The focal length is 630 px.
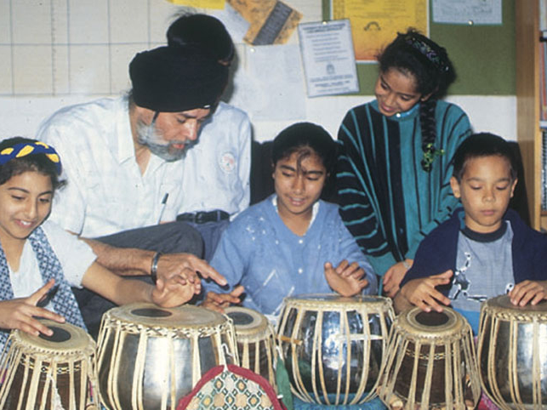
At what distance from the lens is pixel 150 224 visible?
2661 millimetres

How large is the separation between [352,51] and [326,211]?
1193 millimetres

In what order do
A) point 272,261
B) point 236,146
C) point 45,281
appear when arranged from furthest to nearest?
point 236,146 → point 272,261 → point 45,281

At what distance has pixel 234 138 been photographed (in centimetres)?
290

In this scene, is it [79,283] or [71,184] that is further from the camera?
[71,184]

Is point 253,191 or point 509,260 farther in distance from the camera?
point 253,191

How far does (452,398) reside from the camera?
1.86 m

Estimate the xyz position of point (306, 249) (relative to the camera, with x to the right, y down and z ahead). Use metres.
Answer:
(0.13, 0.17, 2.44)

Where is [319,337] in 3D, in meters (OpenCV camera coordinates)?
(0.14, 0.39, 1.88)

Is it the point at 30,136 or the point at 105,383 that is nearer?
the point at 105,383

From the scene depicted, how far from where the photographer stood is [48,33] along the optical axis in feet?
10.2

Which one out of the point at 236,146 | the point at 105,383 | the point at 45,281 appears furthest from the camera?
the point at 236,146

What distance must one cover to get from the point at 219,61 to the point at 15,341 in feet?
5.05

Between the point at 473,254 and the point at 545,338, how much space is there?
476mm

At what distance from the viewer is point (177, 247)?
2.45m

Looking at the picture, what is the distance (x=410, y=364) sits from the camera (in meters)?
1.87

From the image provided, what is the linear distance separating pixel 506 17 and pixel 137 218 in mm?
2272

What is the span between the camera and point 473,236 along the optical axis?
2.29m

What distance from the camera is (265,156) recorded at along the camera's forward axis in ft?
9.74

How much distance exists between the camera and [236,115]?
9.61 ft

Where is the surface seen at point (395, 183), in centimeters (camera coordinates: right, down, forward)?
(53, -9, 276)

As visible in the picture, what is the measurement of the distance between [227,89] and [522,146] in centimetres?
163

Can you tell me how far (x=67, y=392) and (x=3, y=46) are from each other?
211 centimetres
